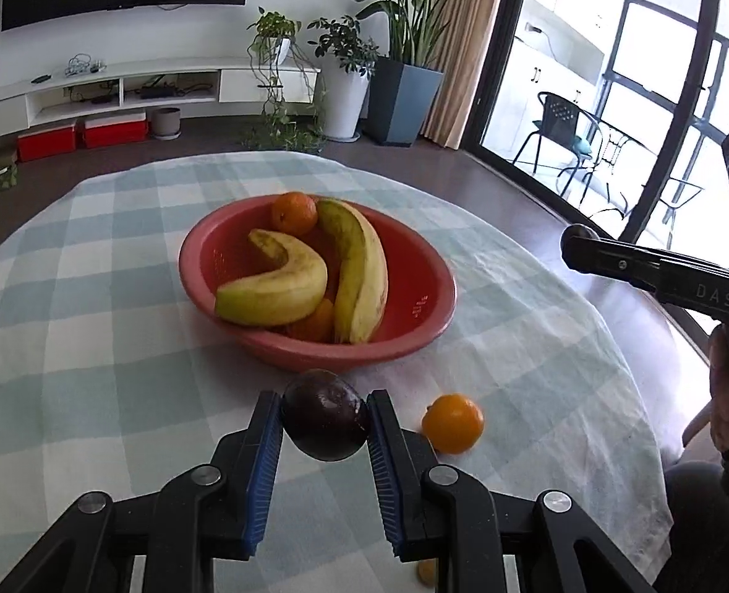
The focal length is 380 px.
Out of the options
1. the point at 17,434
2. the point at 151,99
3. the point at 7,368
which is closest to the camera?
the point at 17,434

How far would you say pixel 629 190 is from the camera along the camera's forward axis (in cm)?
263.9

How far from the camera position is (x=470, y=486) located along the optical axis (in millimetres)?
75

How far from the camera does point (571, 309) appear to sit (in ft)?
1.304

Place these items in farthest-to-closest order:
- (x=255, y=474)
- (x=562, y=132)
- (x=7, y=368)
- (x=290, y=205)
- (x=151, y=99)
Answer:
(x=562, y=132) → (x=151, y=99) → (x=290, y=205) → (x=7, y=368) → (x=255, y=474)

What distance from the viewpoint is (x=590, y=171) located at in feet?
8.156

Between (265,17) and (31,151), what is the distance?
139.7 cm

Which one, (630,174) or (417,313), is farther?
(630,174)

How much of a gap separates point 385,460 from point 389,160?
2.143 m

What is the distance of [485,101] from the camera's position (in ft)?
7.975

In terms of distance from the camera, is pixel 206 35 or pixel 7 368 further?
pixel 206 35

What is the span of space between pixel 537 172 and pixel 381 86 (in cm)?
134.5

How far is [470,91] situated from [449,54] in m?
0.299

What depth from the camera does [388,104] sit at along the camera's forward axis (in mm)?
2091

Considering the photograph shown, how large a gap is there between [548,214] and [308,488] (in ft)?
7.724

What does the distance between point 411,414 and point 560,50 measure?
11.976 feet

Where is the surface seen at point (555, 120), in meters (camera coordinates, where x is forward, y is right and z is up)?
(2.228, 1.364, 1.217)

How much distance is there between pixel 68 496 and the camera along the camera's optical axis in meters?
0.137

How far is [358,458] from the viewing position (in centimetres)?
21.5

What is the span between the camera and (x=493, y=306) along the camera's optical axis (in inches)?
14.51

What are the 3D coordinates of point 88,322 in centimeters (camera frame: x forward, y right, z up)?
(22.7, -20.2, -1.9)

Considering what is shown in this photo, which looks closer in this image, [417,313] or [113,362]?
[113,362]

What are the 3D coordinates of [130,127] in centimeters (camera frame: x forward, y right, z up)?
(154.9, -116.9, 88.6)
